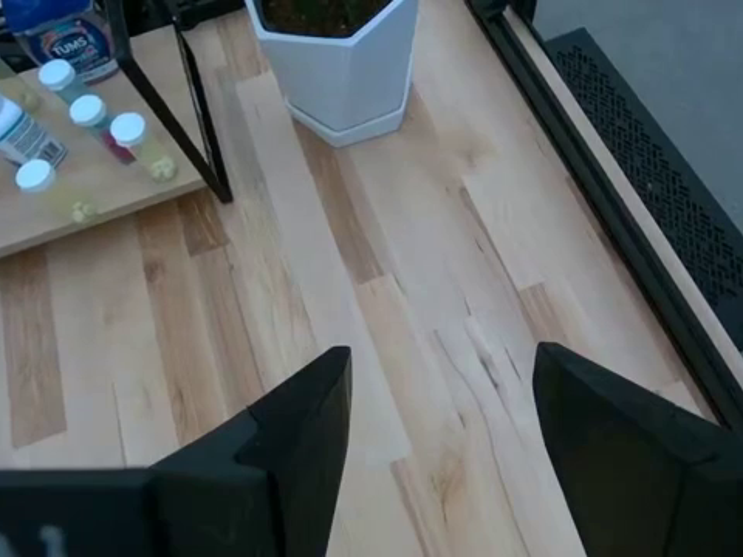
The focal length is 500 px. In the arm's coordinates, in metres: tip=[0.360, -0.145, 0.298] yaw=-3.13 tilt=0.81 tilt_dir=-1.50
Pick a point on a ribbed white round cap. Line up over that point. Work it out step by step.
Ribbed white round cap: pixel (37, 175)
Spot straight below the gripper: (439, 479)
Error right in the picture ≈ -0.295 m
Error up in the picture ≈ 0.204 m
Picture right, in the arm's axes = (cos(yaw), sin(yaw)) = (cos(-3.13), sin(-3.13)) = (-1.000, -0.012)
Picture up, in the arm's axes = (-sin(yaw), cos(yaw)) = (0.012, -1.000)
Move = error right × picture right + error up × picture up = -0.295 × (-1.000, -0.012) + 0.204 × (0.012, -1.000) = (0.297, -0.200) m
New position = tip + move = (0.360, -0.145) + (0.297, -0.200) = (0.657, -0.345) m
Length of the move = √(0.297² + (-0.200)²) = 0.358 m
Already lined up (within 0.02 m)? 0.358 ≥ 0.02, so no
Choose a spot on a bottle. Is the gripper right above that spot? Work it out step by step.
Bottle: pixel (127, 129)
Spot straight below the gripper: (439, 479)
Error right in the picture ≈ -0.231 m
Error up in the picture ≈ 0.243 m
Picture right, in the arm's axes = (cos(yaw), sin(yaw)) = (cos(-3.13), sin(-3.13)) = (-1.000, -0.012)
Picture up, in the arm's axes = (-sin(yaw), cos(yaw)) = (0.012, -1.000)
Move = error right × picture right + error up × picture up = -0.231 × (-1.000, -0.012) + 0.243 × (0.012, -1.000) = (0.234, -0.240) m
New position = tip + move = (0.360, -0.145) + (0.234, -0.240) = (0.594, -0.385) m
Length of the move = √(0.234² + (-0.240)²) = 0.335 m
Lined up (within 0.02 m)? 0.335 ≥ 0.02, so no
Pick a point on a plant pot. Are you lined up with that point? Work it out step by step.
Plant pot: pixel (344, 76)
Spot straight below the gripper: (439, 479)
Error right in the picture ≈ -0.066 m
Error up in the picture ≈ 0.291 m
Picture right, in the arm's axes = (cos(yaw), sin(yaw)) = (cos(-3.13), sin(-3.13)) = (-1.000, -0.012)
Picture up, in the arm's axes = (-sin(yaw), cos(yaw)) = (0.012, -1.000)
Move = error right × picture right + error up × picture up = -0.066 × (-1.000, -0.012) + 0.291 × (0.012, -1.000) = (0.069, -0.290) m
New position = tip + move = (0.360, -0.145) + (0.069, -0.290) = (0.429, -0.435) m
Length of the move = √(0.069² + (-0.290)²) = 0.298 m
Lined up (within 0.02 m)? 0.298 ≥ 0.02, so no
